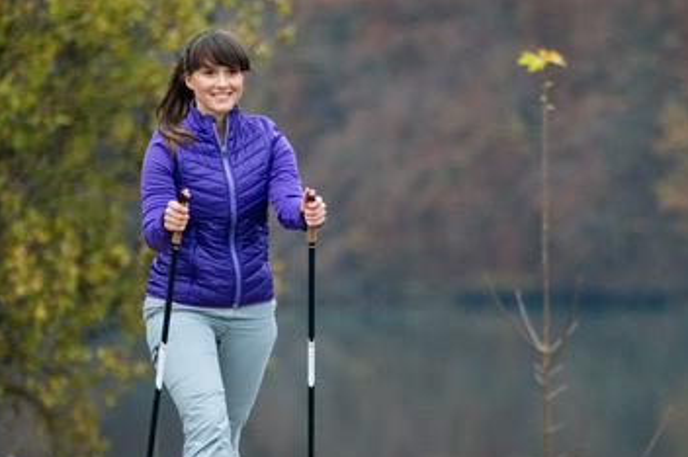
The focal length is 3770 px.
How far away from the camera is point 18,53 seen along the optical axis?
1316 inches

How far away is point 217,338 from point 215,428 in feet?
2.30

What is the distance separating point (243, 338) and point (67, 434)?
19.5 metres

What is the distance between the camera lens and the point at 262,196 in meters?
16.5

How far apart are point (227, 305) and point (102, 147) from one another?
65.7 ft

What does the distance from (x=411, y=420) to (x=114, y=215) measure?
2888 centimetres

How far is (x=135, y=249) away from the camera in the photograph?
3564 centimetres

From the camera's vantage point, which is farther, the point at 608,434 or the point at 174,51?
the point at 608,434

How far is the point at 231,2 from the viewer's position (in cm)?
3487

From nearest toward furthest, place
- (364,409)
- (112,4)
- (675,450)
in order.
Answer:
(112,4), (675,450), (364,409)

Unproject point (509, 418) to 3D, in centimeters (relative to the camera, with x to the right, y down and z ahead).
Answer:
(280, 324, 6399)

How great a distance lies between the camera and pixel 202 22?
1342 inches

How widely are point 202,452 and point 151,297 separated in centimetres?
97

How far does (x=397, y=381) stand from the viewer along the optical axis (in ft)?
247

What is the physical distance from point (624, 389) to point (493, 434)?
410 inches

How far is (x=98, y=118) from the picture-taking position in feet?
115

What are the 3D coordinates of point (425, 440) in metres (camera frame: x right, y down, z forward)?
(1.27, 3.33, 59.17)

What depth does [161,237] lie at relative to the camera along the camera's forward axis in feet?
52.7

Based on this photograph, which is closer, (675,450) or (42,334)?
(42,334)

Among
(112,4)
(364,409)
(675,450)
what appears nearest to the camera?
(112,4)

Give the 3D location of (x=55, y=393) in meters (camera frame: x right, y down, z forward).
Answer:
(-2.60, 1.49, 34.02)

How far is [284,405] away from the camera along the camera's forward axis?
228 feet
